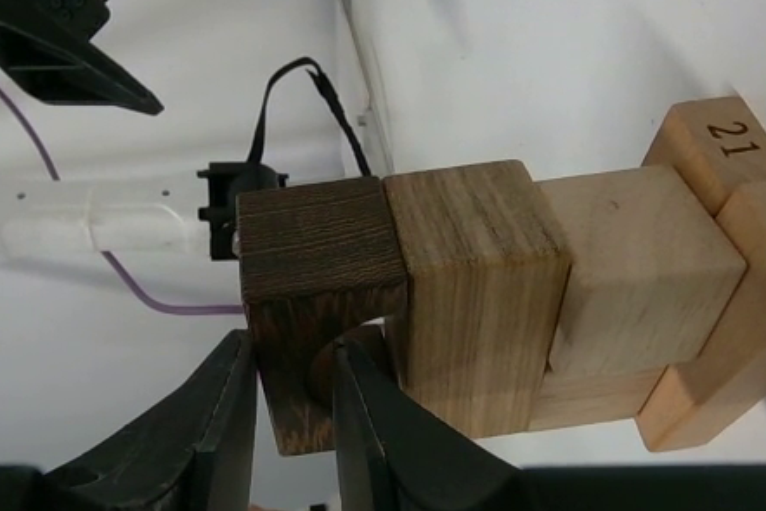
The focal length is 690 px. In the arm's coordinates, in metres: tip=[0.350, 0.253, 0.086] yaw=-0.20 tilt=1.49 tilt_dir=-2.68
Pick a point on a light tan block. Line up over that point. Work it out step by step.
Light tan block: at (657, 271)
Where the gripper would land: (722, 303)
Gap right in the picture ≈ -0.009 m
Gap up in the picture ≈ 0.032 m
Picture right, in the arm's axes = (cos(yaw), sin(yaw)) = (cos(-0.20), sin(-0.20)) = (0.980, -0.199)
Picture up, in the arm's axes = (-sin(yaw), cos(yaw)) = (0.199, 0.980)
Move = gap right * picture right + gap up * picture up = -0.009 * (0.980, -0.199) + 0.032 * (0.199, 0.980) = (-0.002, 0.033) m
New position = tip + move = (0.350, 0.253) + (-0.002, 0.033) = (0.348, 0.286) m
Length of the move = sqrt((-0.002)^2 + 0.033^2) = 0.033 m
Lined up before moving (within 0.02 m)? 0.033 >= 0.02, so no
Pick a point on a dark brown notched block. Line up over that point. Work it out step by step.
Dark brown notched block: at (321, 265)
Where the gripper would land: (722, 303)
Gap right in the picture ≈ -0.017 m
Gap up in the picture ≈ 0.027 m
Picture right, in the arm's axes = (cos(yaw), sin(yaw)) = (cos(-0.20), sin(-0.20)) = (0.980, -0.199)
Picture up, in the arm's axes = (-sin(yaw), cos(yaw)) = (0.199, 0.980)
Move = gap right * picture right + gap up * picture up = -0.017 * (0.980, -0.199) + 0.027 * (0.199, 0.980) = (-0.011, 0.030) m
New position = tip + move = (0.350, 0.253) + (-0.011, 0.030) = (0.339, 0.283) m
Length of the move = sqrt((-0.011)^2 + 0.030^2) = 0.032 m
Lined up before moving (within 0.02 m)? 0.032 >= 0.02, so no
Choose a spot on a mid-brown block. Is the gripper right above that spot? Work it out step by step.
Mid-brown block: at (484, 245)
Where the gripper would land: (722, 303)
Gap right in the picture ≈ -0.017 m
Gap up in the picture ≈ 0.029 m
Picture right, in the arm's axes = (cos(yaw), sin(yaw)) = (cos(-0.20), sin(-0.20)) = (0.980, -0.199)
Picture up, in the arm's axes = (-sin(yaw), cos(yaw)) = (0.199, 0.980)
Move = gap right * picture right + gap up * picture up = -0.017 * (0.980, -0.199) + 0.029 * (0.199, 0.980) = (-0.011, 0.032) m
New position = tip + move = (0.350, 0.253) + (-0.011, 0.032) = (0.339, 0.285) m
Length of the move = sqrt((-0.011)^2 + 0.032^2) = 0.034 m
Lined up (within 0.02 m)? 0.034 >= 0.02, so no
